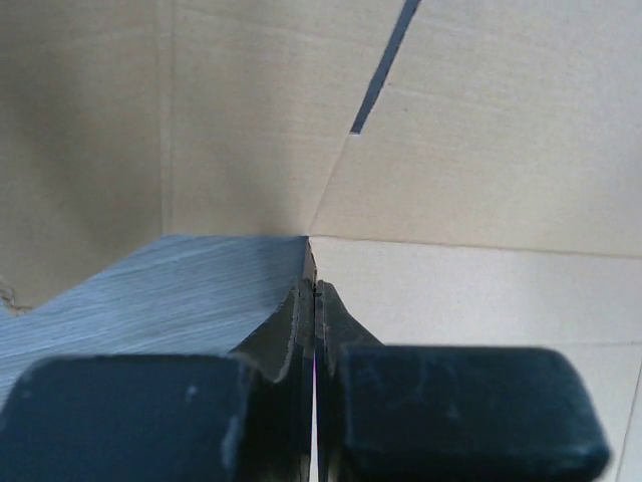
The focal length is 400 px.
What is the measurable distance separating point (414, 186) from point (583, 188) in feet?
0.325

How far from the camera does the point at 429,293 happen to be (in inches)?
8.47

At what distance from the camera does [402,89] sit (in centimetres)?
17.2

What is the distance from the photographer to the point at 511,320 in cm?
23.4

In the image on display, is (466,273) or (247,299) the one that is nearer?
(247,299)

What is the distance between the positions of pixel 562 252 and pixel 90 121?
249mm

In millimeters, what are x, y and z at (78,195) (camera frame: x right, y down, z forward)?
(-93, -18, 150)

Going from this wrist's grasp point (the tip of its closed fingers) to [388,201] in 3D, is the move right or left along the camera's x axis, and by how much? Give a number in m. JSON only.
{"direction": "right", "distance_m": 0.036}

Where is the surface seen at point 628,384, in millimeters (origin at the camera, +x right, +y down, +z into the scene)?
(215, 99, 273)

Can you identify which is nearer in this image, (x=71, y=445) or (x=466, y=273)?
(x=71, y=445)

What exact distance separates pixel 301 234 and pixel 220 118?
6.5 cm

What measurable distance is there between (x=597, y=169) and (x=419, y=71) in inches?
4.61

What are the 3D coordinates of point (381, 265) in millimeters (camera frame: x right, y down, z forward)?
(31, 12, 205)

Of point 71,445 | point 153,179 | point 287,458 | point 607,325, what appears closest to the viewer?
point 71,445

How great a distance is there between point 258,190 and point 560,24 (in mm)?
153

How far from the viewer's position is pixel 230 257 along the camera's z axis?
0.613ft

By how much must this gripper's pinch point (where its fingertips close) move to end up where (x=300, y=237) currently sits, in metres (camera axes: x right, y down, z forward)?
(-0.007, -0.021, 0.046)

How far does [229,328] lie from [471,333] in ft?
0.452

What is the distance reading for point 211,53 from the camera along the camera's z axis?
14.9cm

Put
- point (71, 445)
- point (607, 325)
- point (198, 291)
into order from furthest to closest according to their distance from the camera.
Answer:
1. point (607, 325)
2. point (198, 291)
3. point (71, 445)

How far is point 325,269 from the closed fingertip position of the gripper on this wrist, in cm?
4.9

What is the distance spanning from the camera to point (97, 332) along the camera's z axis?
0.176 m

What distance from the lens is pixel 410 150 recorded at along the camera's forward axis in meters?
0.185

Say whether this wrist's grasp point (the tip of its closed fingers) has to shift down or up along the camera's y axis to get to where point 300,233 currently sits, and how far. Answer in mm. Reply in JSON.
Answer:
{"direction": "up", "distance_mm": 23}

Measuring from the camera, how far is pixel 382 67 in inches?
6.55

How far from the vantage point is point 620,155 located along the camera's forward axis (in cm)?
20.8

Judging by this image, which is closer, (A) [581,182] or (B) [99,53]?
(B) [99,53]
